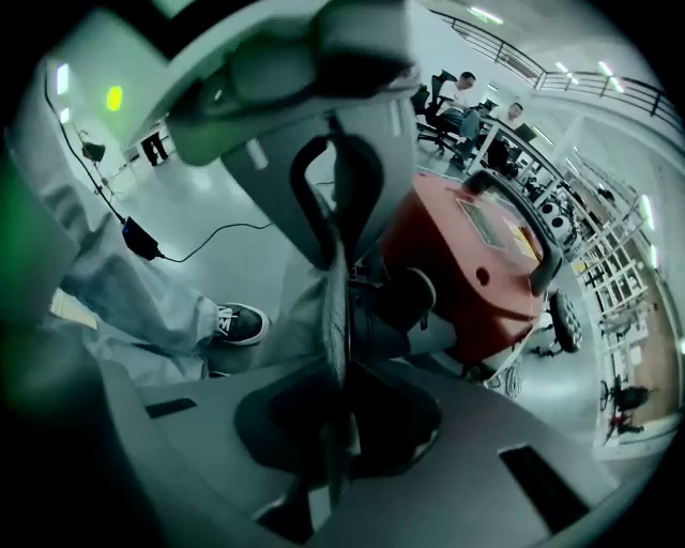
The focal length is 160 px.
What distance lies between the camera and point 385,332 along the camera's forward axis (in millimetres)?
97

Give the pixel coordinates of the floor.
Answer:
(215, 204)

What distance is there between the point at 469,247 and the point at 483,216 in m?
0.065

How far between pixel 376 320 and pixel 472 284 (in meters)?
0.060

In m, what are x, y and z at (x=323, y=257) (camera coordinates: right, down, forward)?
(-0.013, -0.010, 0.101)

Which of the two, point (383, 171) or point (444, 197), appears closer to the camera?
point (383, 171)

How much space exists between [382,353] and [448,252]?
8.3 cm

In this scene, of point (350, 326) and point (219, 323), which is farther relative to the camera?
point (219, 323)

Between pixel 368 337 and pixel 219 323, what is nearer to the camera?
pixel 368 337

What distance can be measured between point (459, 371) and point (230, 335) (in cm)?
51.7

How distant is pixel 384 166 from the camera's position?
0.068 m

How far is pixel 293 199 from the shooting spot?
0.070 meters

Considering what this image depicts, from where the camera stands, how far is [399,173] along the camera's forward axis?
2.79 inches

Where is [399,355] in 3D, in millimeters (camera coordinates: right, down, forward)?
(44, 66, 116)

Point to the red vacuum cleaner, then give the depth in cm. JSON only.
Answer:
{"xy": [482, 269], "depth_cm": 8.1}

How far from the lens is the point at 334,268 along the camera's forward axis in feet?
0.324

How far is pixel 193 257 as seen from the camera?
0.587 metres

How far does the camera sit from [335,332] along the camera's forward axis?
0.322 feet

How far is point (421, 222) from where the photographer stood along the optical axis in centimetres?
10.5
